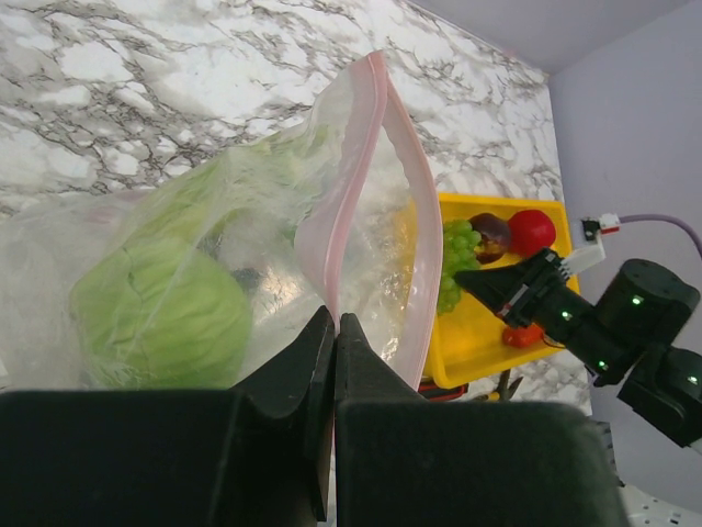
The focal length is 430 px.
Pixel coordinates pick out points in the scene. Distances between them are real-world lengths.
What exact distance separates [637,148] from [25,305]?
37.76 inches

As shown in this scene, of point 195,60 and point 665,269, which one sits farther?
point 195,60

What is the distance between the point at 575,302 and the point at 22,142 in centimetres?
54.7

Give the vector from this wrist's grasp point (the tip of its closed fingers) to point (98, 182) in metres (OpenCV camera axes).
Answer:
(-0.225, -0.097, 0.236)

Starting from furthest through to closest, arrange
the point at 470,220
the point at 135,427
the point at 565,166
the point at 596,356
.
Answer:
the point at 565,166 > the point at 470,220 > the point at 596,356 > the point at 135,427

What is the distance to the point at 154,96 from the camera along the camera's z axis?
1.400 feet

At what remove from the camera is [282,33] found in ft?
1.738

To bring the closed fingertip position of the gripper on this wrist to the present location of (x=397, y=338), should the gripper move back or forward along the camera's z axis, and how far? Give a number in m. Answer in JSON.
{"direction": "forward", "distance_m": 0.056}

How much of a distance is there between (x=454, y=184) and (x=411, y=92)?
0.512ft

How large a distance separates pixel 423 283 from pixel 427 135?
1.661 feet

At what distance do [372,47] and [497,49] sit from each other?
336 mm

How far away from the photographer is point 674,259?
29.65 inches

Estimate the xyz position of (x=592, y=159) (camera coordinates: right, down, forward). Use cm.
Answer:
(48.8, -22.3, 87.0)

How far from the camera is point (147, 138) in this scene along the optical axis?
417mm

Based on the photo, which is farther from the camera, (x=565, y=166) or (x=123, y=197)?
(x=565, y=166)

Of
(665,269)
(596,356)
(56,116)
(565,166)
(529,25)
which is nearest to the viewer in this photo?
(56,116)

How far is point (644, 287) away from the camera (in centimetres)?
38.4

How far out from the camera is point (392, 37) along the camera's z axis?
648 millimetres

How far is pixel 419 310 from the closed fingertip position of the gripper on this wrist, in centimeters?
7.0

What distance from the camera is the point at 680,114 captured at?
752 millimetres

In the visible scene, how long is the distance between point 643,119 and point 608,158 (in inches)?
3.44

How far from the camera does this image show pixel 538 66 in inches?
35.54

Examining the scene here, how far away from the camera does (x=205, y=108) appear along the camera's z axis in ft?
1.499

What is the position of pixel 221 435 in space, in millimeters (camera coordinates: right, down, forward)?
(-11, 14, 36)

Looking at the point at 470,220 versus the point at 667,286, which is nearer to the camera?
the point at 667,286

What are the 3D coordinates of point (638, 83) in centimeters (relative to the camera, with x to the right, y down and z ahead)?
(54.1, -35.0, 80.5)

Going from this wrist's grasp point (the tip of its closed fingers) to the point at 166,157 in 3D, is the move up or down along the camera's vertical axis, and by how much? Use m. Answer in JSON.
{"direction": "up", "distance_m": 0.129}
